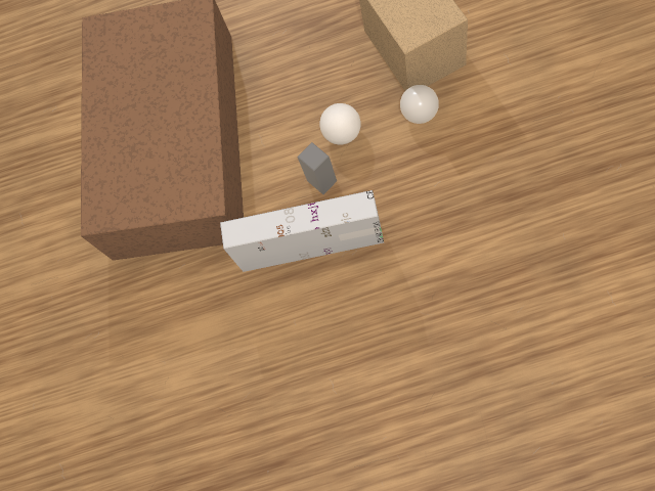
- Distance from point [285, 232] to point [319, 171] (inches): 3 inches
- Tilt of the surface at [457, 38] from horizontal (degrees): 90°
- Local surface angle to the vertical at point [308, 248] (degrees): 0°
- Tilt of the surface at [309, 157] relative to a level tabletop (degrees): 1°
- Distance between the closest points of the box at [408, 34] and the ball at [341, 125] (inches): 2 inches
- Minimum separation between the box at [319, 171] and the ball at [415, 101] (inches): 4 inches
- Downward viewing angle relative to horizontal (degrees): 70°
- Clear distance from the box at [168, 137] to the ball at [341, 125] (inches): 4 inches
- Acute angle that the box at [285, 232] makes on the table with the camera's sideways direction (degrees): 10°
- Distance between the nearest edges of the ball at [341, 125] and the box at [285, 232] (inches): 3 inches
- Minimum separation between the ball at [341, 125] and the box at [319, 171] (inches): 1 inch
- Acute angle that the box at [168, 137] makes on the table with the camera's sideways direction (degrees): 84°
